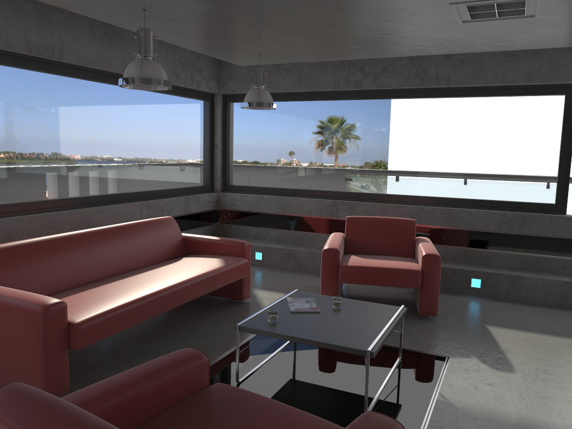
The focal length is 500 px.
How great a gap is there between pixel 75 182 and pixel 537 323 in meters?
4.97

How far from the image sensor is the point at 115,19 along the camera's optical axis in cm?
395

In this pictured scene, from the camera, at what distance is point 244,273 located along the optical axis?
5.08 m

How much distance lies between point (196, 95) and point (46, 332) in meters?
4.75

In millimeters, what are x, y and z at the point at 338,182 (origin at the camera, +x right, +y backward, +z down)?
(743, -6973, -452)

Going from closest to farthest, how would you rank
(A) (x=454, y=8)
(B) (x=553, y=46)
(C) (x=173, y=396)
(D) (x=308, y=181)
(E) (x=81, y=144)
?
(C) (x=173, y=396) < (A) (x=454, y=8) < (B) (x=553, y=46) < (E) (x=81, y=144) < (D) (x=308, y=181)

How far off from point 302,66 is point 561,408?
512 cm

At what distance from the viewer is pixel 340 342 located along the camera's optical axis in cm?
317

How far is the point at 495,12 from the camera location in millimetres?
3650

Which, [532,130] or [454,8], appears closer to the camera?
[454,8]

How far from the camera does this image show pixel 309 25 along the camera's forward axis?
400cm

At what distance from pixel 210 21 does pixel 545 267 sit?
4.62 metres

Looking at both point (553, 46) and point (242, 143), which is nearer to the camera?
point (553, 46)

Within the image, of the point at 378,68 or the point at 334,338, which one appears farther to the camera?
the point at 378,68

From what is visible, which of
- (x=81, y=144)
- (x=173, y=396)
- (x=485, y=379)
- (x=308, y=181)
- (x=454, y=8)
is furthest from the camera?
(x=308, y=181)

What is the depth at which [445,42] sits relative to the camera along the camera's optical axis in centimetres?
451

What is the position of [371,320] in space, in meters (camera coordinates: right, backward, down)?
(0.62, -3.59, 0.77)

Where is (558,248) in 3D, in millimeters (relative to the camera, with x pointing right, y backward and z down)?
(3150, -5730, 397)

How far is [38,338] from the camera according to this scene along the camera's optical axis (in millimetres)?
3029

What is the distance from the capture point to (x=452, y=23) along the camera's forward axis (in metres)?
3.83

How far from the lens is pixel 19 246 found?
379 centimetres

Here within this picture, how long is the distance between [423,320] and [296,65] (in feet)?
12.7

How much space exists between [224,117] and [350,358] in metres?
4.70
